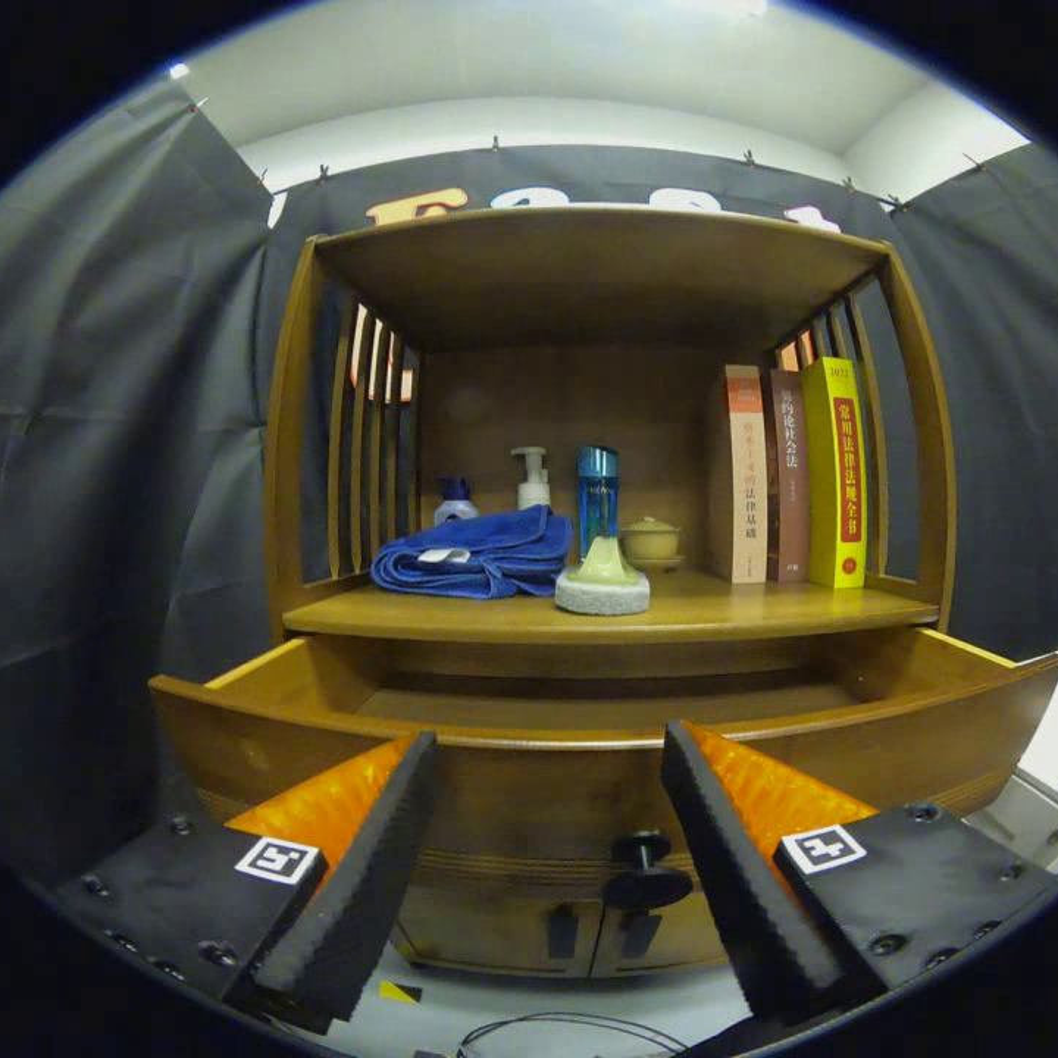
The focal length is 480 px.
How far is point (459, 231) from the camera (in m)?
0.364
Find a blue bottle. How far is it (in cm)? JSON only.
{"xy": [595, 526], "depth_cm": 64.5}
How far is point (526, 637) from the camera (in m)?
0.334
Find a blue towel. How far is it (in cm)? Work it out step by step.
Pixel: (517, 541)
Edges: (376, 558), (568, 549)
Size in pixels = sqrt((568 - 376)^2 + (558 - 549)^2) = 192 px
Physical size ≈ 19.2 cm
Distance from the camera = focal length * physical size / size in pixels = 480 * 19.2 / 192 = 48.0 cm
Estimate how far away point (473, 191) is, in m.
0.954
